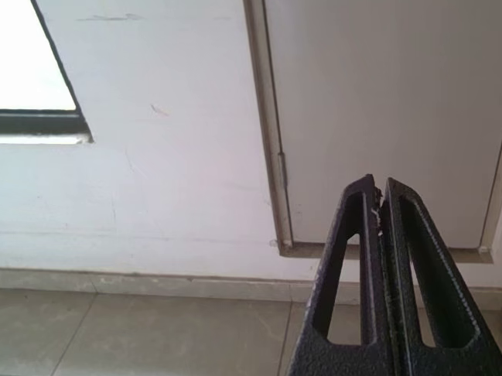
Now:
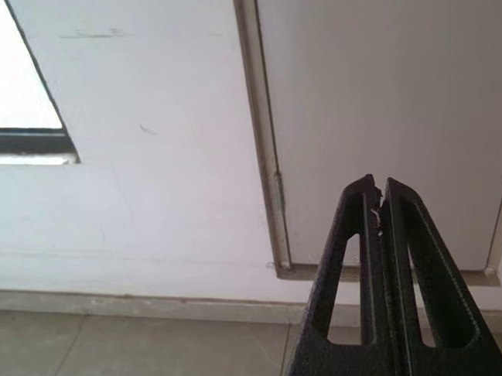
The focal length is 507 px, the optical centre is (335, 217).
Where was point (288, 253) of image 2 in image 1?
[291, 231]
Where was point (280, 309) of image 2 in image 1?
[282, 287]
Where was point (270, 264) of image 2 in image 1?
[273, 242]
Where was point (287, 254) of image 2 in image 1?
[289, 232]
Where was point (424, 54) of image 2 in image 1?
[419, 37]
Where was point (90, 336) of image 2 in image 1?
[100, 313]
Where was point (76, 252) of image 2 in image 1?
[88, 231]
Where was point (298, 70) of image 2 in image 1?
[301, 53]
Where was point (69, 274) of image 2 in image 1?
[80, 252]
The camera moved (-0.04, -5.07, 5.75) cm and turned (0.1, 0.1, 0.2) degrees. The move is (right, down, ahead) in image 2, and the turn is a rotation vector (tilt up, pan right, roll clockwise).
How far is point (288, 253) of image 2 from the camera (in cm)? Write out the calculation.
In image 1: (291, 231)
Lens distortion: small
Without the rotation = (291, 231) rotated by (-0.1, -0.1, -0.2) degrees = (290, 232)
Parallax in y = 232 − 253 = -21 px
Pixels from centre = 232 − 217 = 15 px
Depth = (focal length × move down − pixels from centre × move ahead) / parallax = (507 × (-5.07) − 15 × 5.75) / (-21) = (-2570.49 − 86.25) / (-21) = -2656.74 / (-21) = 126.5 cm
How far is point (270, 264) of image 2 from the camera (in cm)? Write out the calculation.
In image 1: (273, 242)
Lens distortion: small
Without the rotation = (273, 242) rotated by (-0.1, -0.1, -0.2) degrees = (272, 243)
Parallax in y = 243 − 264 = -21 px
Pixels from centre = 243 − 217 = 26 px
Depth = (focal length × move down − pixels from centre × move ahead) / parallax = (507 × (-5.07) − 26 × 5.75) / (-21) = (-2570.49 − 149.5) / (-21) = -2719.99 / (-21) = 129.5 cm
